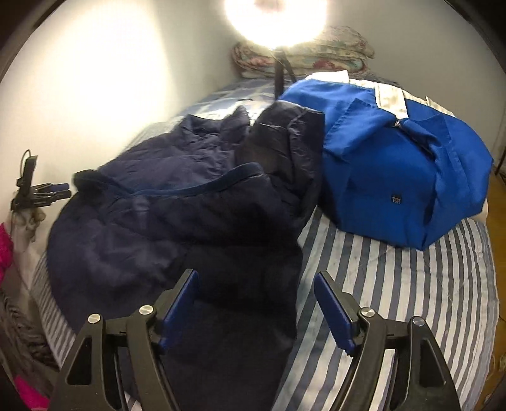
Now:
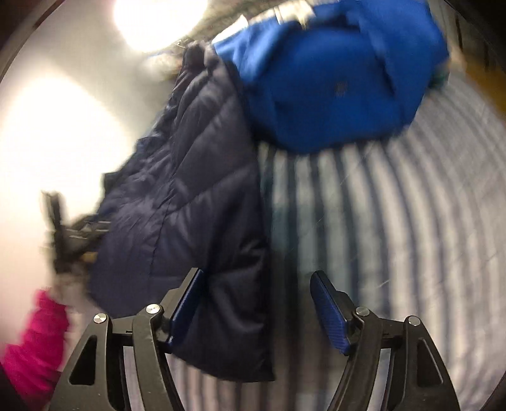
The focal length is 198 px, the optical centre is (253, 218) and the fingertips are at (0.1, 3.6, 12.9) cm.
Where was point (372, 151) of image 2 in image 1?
[388, 253]
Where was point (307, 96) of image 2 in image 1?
[372, 192]
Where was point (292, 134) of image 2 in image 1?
[347, 211]
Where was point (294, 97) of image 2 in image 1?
[363, 186]
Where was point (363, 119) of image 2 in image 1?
[395, 229]
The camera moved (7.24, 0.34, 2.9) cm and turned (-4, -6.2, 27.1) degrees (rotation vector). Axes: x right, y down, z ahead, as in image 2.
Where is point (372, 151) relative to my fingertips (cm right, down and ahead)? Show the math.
Match in image 1: (388, 253)
Lens distortion: too large to triangulate
Depth ≈ 13.3 cm
Right of the camera ≈ 9.7 cm
Down from the camera ≈ -5.4 cm
Offset = (right, down, depth) − fingertips = (9.7, -5.4, 13.3) − (0.1, 3.6, 12.9) = (9.6, -9.0, 0.4) cm
Is that point where the fingertips would close? no
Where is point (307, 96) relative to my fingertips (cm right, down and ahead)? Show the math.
Match in image 1: (372, 192)
Lens distortion: too large to triangulate
Depth ≈ 13.5 cm
Right of the camera ≈ 4.4 cm
Down from the camera ≈ -10.0 cm
Offset = (right, down, depth) − fingertips = (4.4, -10.0, 13.5) − (0.1, 3.6, 12.9) = (4.3, -13.6, 0.6) cm
Is that point where the fingertips would close? no
